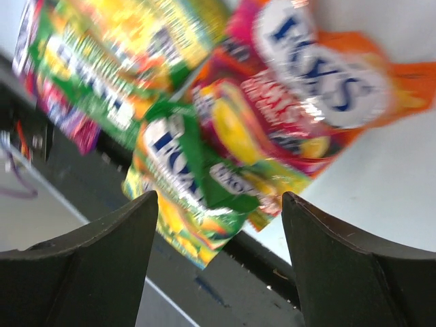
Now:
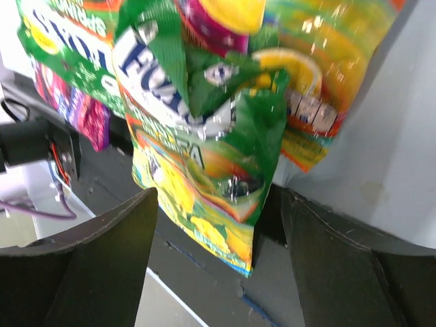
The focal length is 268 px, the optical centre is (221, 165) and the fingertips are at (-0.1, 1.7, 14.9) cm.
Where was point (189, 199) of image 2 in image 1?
[178, 225]
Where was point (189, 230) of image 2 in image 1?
[168, 238]
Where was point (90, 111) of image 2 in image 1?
[86, 126]
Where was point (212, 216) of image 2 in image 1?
[194, 241]
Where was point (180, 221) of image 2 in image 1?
[162, 231]
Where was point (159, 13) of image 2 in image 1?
[185, 115]
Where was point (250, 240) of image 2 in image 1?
[213, 256]
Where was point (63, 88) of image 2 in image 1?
[62, 101]
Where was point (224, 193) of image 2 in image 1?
[208, 237]
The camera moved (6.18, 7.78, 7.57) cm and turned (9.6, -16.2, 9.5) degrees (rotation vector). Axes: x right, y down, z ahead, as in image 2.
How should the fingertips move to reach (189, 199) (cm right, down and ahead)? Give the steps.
Match in image 1: (178, 225)
Lens distortion: small
Without the rotation = (178, 225) rotated by (-9.6, 16.2, -9.5) degrees = (269, 275)
Disparity in x = 269 - 189 = 80 px
Pixels from centre = 269 - 221 = 48 px
Depth = (focal length * move right - pixels from centre * move ahead) / disparity = (268 * 6.18 - 48 * 7.57) / 80 = (1656.24 - 363.36) / 80 = 1292.88 / 80 = 16.2 cm
Right of the camera = (x - centre x) * depth / focal length = (189 - 221) * 16.2 / 268 = -1.9 cm
Down from the camera = (y - centre y) * depth / focal length = (199 - 165) * 16.2 / 268 = 2.1 cm
From the fingertips = (right, down, depth) - fingertips = (-1.9, 2.1, 16.2) - (-0.1, 1.7, 14.9) = (-1.8, 0.4, 1.3) cm
Between the fingers? maybe
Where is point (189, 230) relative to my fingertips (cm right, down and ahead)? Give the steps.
Match in image 1: (168, 238)
Lens distortion: small
Without the rotation = (168, 238) rotated by (-9.6, 16.2, -9.5) degrees = (261, 290)
Disparity in x = 261 - 189 = 72 px
Pixels from centre = 261 - 221 = 40 px
Depth = (focal length * move right - pixels from centre * move ahead) / disparity = (268 * 6.18 - 40 * 7.57) / 72 = (1656.24 - 302.8) / 72 = 1353.44 / 72 = 18.8 cm
Right of the camera = (x - centre x) * depth / focal length = (189 - 221) * 18.8 / 268 = -2.2 cm
Down from the camera = (y - centre y) * depth / focal length = (230 - 165) * 18.8 / 268 = 4.6 cm
From the fingertips = (right, down, depth) - fingertips = (-2.2, 4.6, 18.8) - (-0.1, 1.7, 14.9) = (-2.1, 2.9, 3.9) cm
Between the fingers? no
